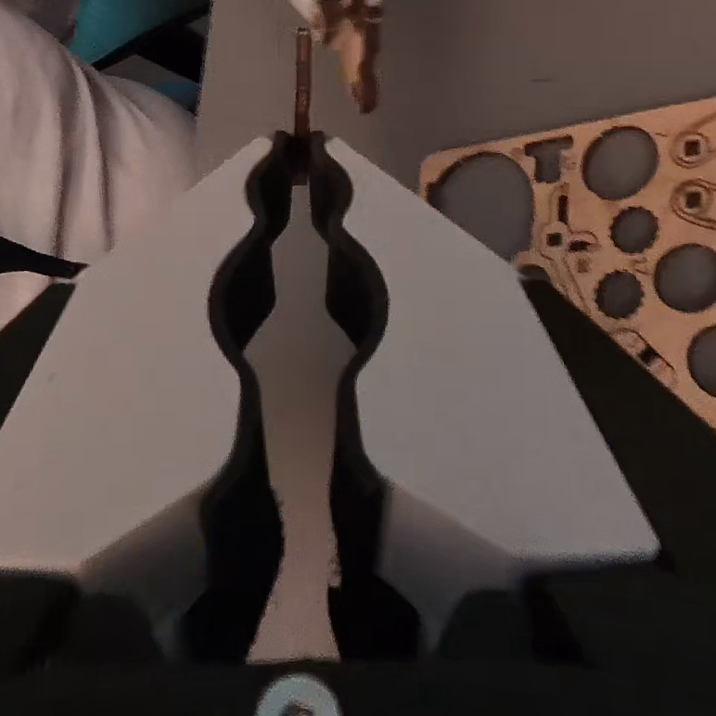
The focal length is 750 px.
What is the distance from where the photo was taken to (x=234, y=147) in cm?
24.9

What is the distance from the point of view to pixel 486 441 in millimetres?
79

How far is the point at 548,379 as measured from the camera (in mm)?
85

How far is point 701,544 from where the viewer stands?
0.237 feet

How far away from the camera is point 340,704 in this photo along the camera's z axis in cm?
5.8

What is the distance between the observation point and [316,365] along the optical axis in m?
0.214

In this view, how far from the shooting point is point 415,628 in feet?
0.602
